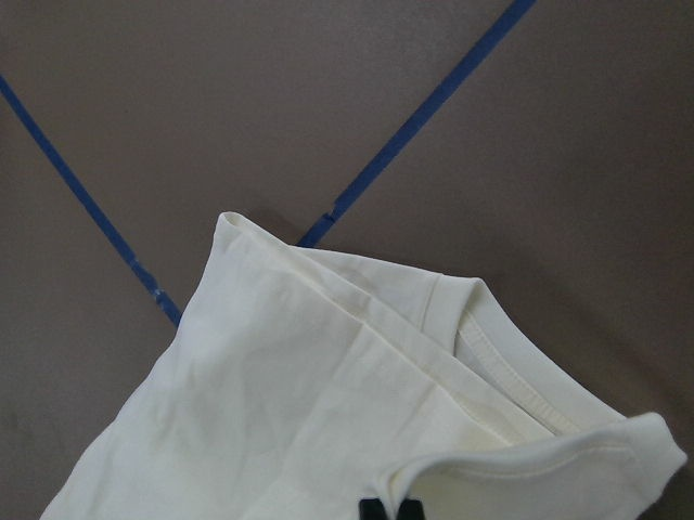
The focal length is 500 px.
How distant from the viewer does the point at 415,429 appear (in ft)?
0.939

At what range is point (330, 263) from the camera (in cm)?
31.0

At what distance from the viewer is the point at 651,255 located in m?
0.252

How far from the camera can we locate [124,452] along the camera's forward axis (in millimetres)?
358

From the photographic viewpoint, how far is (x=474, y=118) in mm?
290

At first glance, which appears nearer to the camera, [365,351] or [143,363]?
[365,351]

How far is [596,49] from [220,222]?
24.9 centimetres

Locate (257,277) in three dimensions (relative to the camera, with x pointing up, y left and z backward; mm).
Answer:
(-13, 59, -328)

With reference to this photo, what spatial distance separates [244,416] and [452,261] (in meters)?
0.168

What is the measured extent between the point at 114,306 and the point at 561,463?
1.040 feet

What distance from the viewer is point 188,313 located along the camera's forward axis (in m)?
0.349

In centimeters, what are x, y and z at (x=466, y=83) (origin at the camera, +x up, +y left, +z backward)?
(10.2, -6.9, -29.3)

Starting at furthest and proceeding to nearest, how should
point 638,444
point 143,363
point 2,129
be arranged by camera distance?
point 2,129, point 143,363, point 638,444

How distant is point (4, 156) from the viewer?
43.6cm

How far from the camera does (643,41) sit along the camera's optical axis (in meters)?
0.261

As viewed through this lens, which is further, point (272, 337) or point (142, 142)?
point (142, 142)

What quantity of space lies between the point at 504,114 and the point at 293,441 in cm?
23.4

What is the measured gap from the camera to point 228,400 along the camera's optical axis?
0.332 metres

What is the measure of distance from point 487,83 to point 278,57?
14.4cm

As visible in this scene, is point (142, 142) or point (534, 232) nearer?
point (534, 232)

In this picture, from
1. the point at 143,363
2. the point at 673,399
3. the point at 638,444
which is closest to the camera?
the point at 638,444

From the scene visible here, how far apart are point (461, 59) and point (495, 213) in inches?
3.75

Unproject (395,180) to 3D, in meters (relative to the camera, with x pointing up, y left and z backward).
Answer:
(0.047, -0.028, -0.304)
